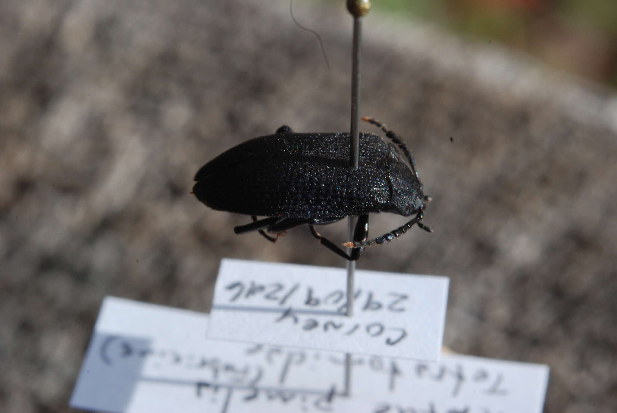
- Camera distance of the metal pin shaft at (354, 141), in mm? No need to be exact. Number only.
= 51
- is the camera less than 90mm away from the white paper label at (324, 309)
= yes
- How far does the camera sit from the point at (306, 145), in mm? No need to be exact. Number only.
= 55
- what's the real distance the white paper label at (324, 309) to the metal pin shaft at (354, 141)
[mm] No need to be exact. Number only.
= 13
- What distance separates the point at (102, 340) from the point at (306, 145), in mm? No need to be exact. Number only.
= 21
